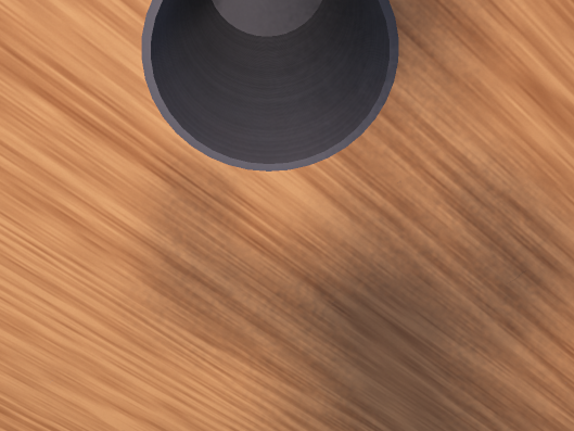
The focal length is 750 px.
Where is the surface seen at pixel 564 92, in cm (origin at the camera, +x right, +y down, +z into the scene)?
(13.5, -6.0, 36.6)

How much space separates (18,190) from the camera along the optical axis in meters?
0.385

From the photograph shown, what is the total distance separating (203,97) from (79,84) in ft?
0.333

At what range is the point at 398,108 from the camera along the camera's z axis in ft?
1.206

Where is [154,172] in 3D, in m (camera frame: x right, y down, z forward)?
(-0.068, -0.022, 0.382)

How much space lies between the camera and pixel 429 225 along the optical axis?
40.6cm

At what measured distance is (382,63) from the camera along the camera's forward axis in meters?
0.254

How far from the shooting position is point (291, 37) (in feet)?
1.102

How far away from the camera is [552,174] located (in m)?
0.391

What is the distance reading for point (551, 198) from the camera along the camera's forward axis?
0.399m

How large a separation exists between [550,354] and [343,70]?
10.29 inches

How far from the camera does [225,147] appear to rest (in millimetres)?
267

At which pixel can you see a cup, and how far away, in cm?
[269, 52], 32.9 cm

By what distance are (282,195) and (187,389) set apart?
151mm

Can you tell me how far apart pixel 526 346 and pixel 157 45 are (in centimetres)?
30.9
